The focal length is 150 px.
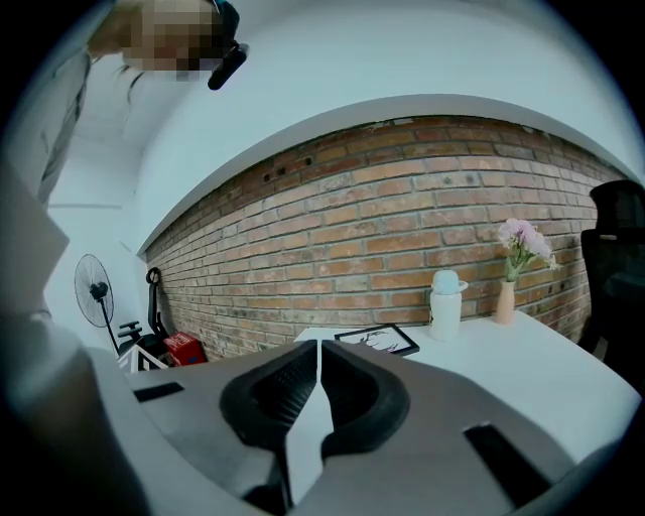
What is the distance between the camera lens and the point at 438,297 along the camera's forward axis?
32.3 centimetres

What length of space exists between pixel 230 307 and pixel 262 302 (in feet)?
0.794

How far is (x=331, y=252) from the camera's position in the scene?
0.501 m

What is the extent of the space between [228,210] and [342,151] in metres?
0.576

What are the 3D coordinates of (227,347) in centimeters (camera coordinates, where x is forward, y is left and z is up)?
(75.7, 57.8, -52.5)

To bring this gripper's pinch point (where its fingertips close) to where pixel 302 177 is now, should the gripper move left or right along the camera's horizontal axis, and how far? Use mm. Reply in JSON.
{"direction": "left", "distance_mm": 67}

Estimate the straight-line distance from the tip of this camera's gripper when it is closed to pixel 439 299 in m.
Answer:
0.370

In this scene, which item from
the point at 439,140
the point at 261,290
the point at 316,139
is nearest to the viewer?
the point at 439,140

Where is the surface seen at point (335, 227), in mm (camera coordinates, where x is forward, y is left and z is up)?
(492, -39, 108)

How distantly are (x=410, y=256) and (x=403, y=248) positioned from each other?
3.2 centimetres

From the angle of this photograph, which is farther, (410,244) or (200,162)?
(200,162)

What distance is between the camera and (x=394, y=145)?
39.9cm

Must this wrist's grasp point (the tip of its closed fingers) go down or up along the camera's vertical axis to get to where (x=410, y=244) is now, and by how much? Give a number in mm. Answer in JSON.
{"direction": "up", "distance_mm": 100}

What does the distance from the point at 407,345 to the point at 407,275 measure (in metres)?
0.199

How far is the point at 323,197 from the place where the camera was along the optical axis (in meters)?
0.495

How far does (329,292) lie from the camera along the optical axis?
20.27 inches

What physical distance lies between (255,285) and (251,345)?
1.091 ft

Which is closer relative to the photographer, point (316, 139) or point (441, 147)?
point (441, 147)

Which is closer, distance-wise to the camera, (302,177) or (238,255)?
(302,177)

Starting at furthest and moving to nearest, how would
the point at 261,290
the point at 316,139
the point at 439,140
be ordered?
the point at 261,290
the point at 316,139
the point at 439,140

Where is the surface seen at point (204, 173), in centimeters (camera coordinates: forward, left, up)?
(50.2, 50.9, 37.0)

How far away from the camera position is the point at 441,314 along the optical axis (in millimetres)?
317

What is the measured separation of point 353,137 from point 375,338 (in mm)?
650

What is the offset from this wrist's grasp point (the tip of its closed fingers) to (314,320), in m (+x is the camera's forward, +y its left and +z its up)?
(0.436, 0.024, -0.173)

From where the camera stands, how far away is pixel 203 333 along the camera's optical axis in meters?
0.848

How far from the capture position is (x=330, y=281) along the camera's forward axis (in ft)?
1.676

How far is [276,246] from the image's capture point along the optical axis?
57.1 cm
